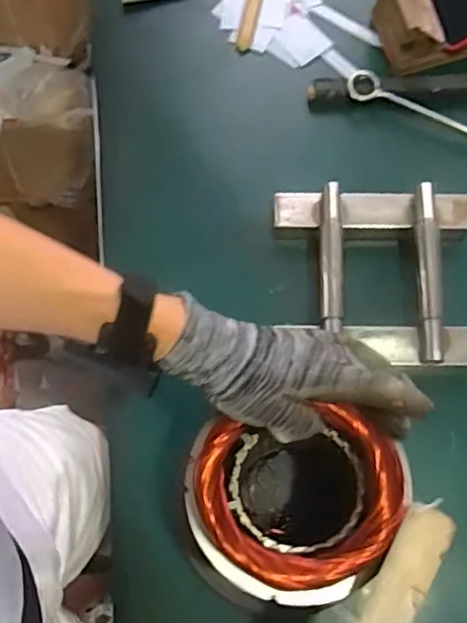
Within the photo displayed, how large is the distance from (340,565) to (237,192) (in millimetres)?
401

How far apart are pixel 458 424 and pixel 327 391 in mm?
263

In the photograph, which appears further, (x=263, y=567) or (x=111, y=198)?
(x=111, y=198)

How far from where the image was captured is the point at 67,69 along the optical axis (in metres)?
1.265

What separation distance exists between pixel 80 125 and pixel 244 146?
0.484 meters

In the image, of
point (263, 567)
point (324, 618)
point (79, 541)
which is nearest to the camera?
point (263, 567)

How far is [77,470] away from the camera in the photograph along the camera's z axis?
1.959ft

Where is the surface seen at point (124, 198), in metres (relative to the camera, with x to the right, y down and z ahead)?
(-0.115, -0.116, 0.674)

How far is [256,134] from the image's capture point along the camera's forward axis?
2.202 ft

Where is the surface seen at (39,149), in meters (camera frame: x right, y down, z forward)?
(-0.321, -0.264, 1.066)

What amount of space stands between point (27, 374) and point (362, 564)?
1050 millimetres

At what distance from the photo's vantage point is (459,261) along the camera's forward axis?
0.633m

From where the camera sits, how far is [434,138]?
68.3 cm

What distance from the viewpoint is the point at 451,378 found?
1.998ft

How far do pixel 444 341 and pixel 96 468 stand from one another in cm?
37.0

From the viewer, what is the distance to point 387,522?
386mm

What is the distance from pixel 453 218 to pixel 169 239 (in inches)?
11.29

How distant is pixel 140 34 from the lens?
28.61 inches

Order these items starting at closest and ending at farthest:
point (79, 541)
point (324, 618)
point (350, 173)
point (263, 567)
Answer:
point (263, 567)
point (324, 618)
point (79, 541)
point (350, 173)

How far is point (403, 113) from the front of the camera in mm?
688

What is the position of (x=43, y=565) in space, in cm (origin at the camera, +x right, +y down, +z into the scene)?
(-15.3, 20.4, 47.8)

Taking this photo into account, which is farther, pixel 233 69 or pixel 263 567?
pixel 233 69
